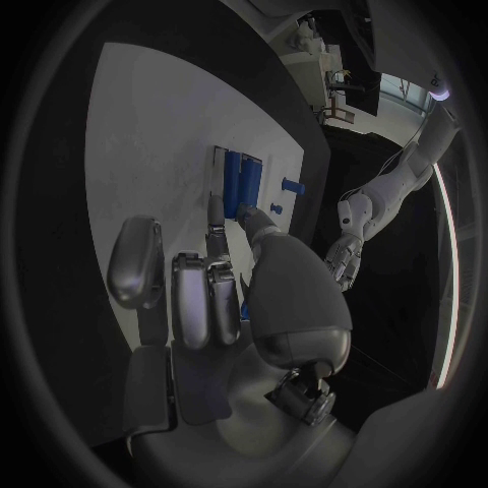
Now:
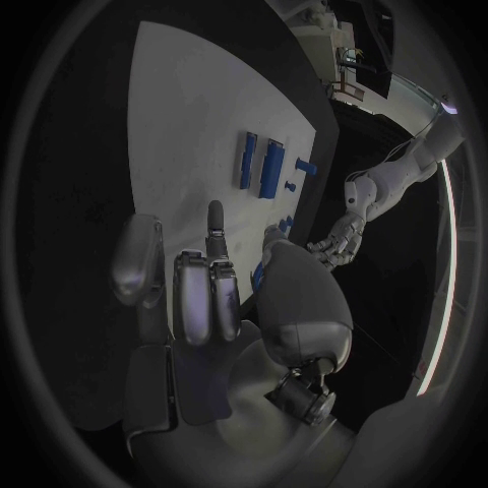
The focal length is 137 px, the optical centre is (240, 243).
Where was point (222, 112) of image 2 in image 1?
[186, 126]
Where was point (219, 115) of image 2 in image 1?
[182, 130]
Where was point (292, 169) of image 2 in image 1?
[278, 190]
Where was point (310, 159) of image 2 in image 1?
[299, 180]
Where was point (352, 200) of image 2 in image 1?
[347, 220]
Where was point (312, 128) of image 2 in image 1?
[300, 147]
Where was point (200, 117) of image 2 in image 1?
[161, 132]
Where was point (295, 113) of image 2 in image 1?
[277, 130]
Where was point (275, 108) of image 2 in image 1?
[252, 123]
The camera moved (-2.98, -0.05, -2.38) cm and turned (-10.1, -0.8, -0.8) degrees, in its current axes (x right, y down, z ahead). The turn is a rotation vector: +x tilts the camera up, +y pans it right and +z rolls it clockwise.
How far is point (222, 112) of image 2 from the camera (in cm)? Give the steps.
In image 1: (186, 126)
Lens distortion: too large to triangulate
Depth ≈ 11.3 cm
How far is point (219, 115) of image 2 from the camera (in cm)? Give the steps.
In image 1: (182, 130)
Lens distortion: too large to triangulate
Depth ≈ 11.2 cm
